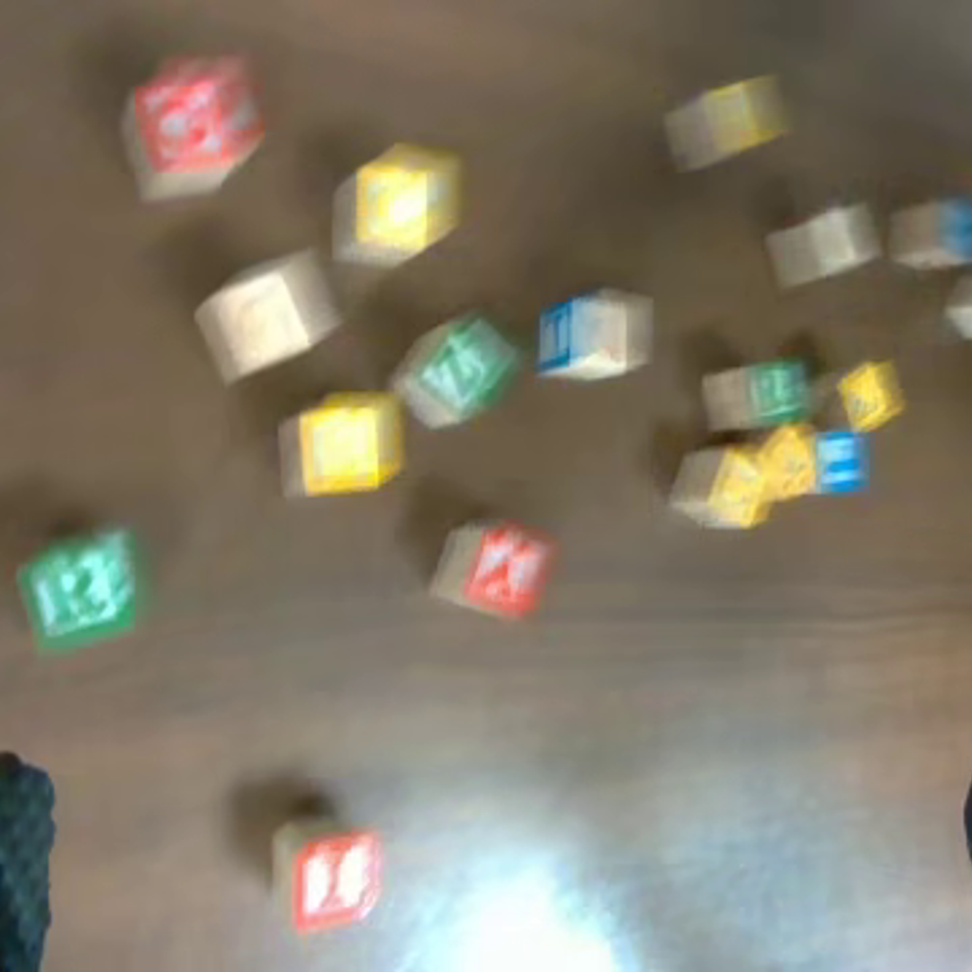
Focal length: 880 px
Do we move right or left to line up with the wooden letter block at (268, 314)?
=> left
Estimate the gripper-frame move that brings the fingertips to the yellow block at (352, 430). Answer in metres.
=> left: 0.049 m; down: 0.057 m; forward: 0.243 m
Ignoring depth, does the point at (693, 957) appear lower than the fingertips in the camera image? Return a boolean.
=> true
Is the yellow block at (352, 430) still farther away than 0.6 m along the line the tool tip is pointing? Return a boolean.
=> false
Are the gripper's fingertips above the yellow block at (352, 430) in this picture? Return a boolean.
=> false
